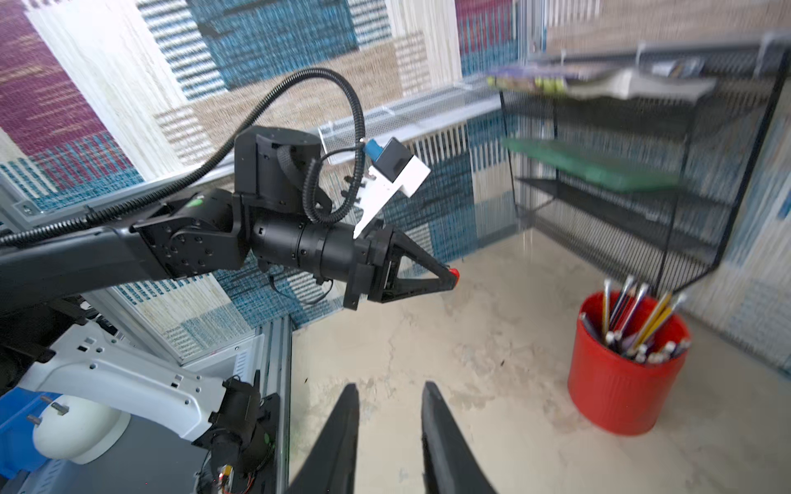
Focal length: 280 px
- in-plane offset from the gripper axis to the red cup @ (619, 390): right by 27 cm, then down by 21 cm
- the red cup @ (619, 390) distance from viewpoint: 34 cm
